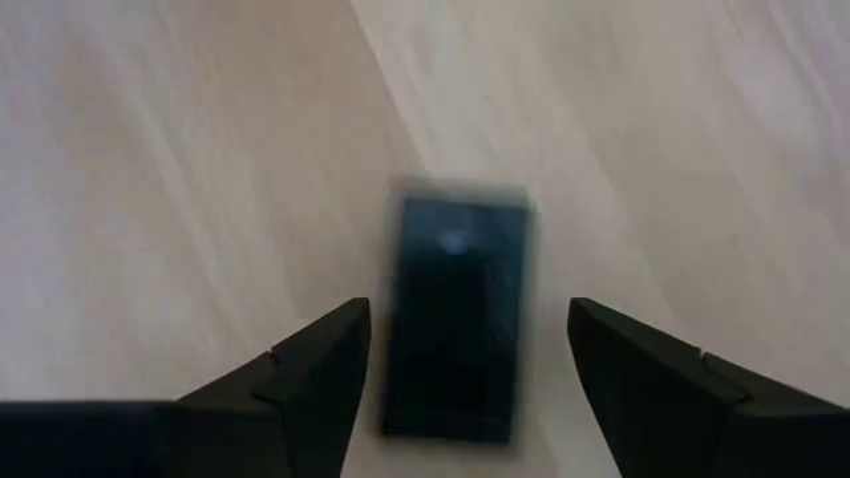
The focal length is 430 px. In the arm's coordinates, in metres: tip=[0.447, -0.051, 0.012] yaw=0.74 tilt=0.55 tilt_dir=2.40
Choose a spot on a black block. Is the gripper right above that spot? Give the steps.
Black block: pixel (457, 347)
Going straight down, the gripper lands at: (468, 314)
Gap right in the picture ≈ -0.003 m
Gap up in the picture ≈ -0.008 m
Picture right, in the arm's axes = (cos(yaw), sin(yaw)) = (cos(0.74), sin(0.74)) = (0.738, 0.674)
Picture up, in the arm's axes = (-sin(yaw), cos(yaw)) = (-0.674, 0.738)
Move = gap right * picture right + gap up * picture up = -0.003 * (0.738, 0.674) + (-0.008) * (-0.674, 0.738) = (0.003, -0.008) m
Target = tip + move = (0.447, -0.051) + (0.003, -0.008) = (0.450, -0.059) m
Length of the move = sqrt(0.003^2 + (-0.008)^2) = 0.009 m
Lined up (within 0.02 m)? 0.009 < 0.02, so yes
